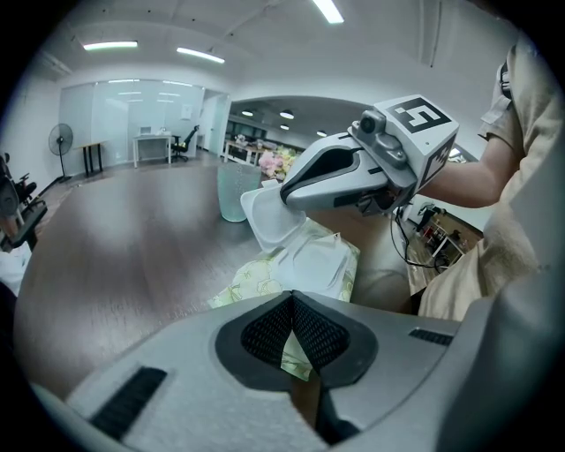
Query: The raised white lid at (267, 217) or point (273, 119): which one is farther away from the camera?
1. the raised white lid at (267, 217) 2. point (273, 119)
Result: 2. point (273, 119)
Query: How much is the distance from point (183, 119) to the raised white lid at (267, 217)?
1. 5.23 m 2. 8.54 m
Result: 1. 5.23 m
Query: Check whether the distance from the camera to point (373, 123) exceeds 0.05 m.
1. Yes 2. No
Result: 1. Yes
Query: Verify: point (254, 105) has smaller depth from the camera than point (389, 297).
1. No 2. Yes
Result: 1. No
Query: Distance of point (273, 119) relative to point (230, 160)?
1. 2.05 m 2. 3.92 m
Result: 1. 2.05 m
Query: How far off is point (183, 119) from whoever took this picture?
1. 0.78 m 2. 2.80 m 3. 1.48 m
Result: 2. 2.80 m
